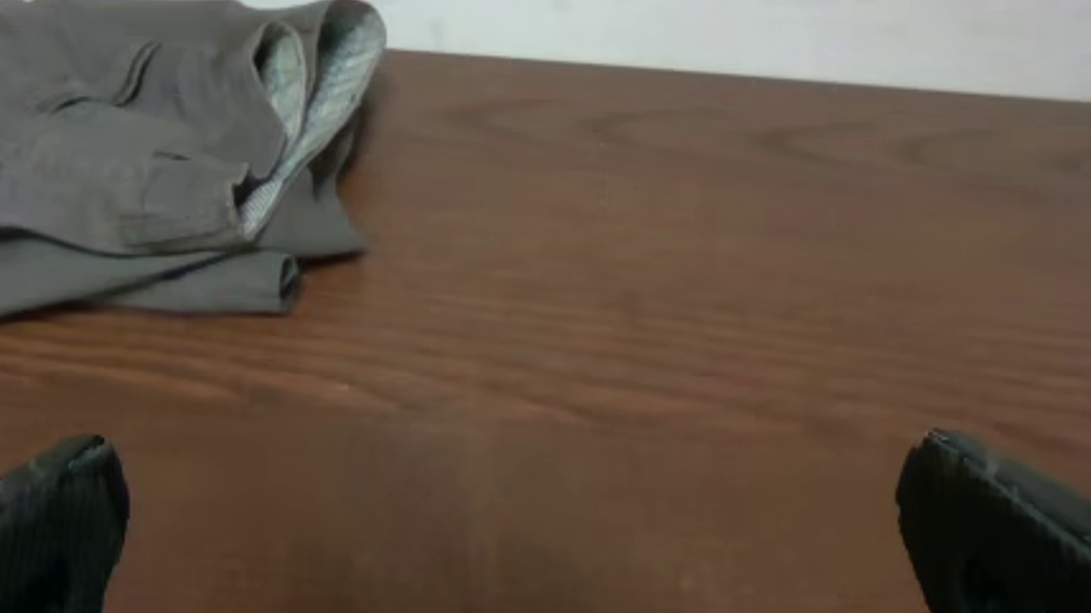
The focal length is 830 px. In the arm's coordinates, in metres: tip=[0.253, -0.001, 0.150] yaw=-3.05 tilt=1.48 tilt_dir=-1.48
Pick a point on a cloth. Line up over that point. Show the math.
Cloth: pixel (85, 153)
Where the gripper would land: below the picture
Error right in the picture ≈ -0.178 m
Error up in the picture ≈ 0.246 m
Picture right, in the arm's axes = (cos(yaw), sin(yaw)) = (cos(-3.05), sin(-3.05)) = (-0.996, -0.091)
Picture up, in the arm's axes = (-sin(yaw), cos(yaw)) = (0.091, -0.996)
Move = error right × picture right + error up × picture up = -0.178 × (-0.996, -0.091) + 0.246 × (0.091, -0.996) = (0.200, -0.229) m
Goal = tip + move = (0.253, -0.001) + (0.200, -0.229) = (0.453, -0.230) m
Distance to move = √(0.200² + (-0.229)²) = 0.304 m
Lined up before the move (within 0.02 m)? 0.304 ≥ 0.02, so no
